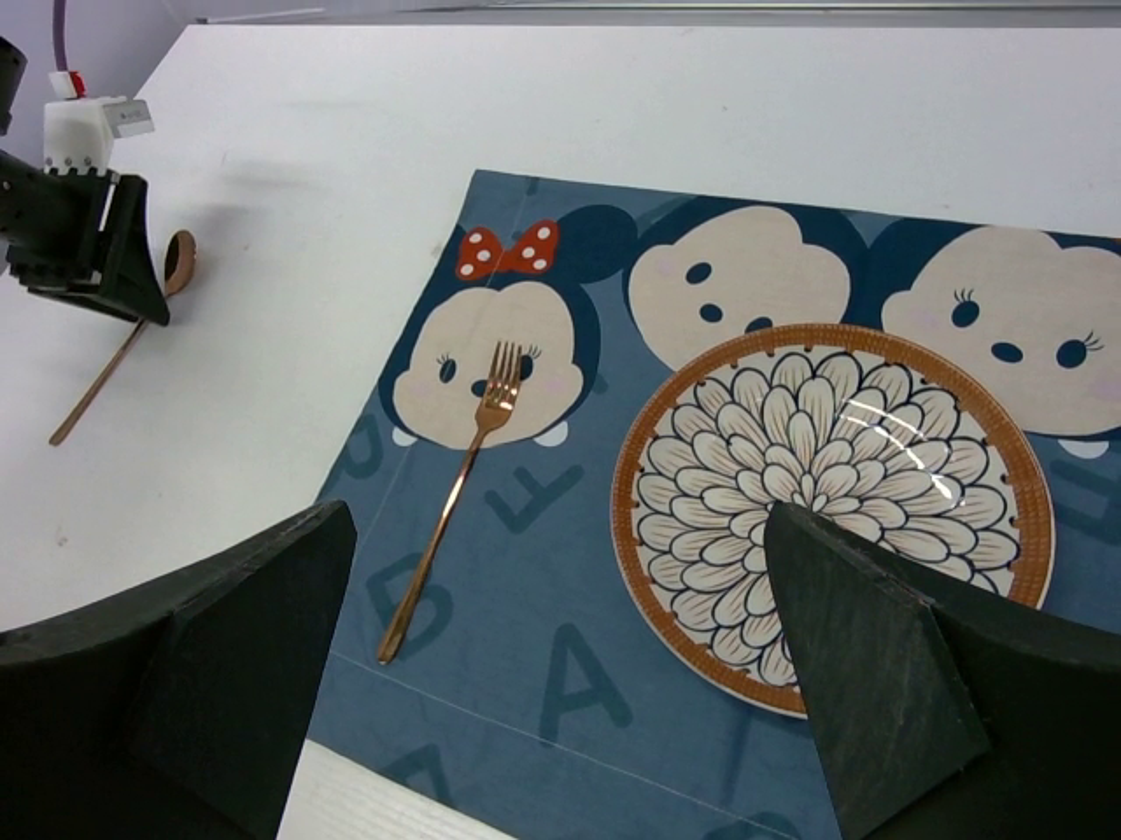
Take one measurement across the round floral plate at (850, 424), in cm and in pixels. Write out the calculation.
Real size ~ 20.2 cm
Opposite edges: (631, 590), (1008, 416)
Apparent size = sqrt((1008 - 631)**2 + (590 - 416)**2) = 415 px
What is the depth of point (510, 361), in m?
0.47
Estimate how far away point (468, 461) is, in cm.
44.0
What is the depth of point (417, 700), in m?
0.38
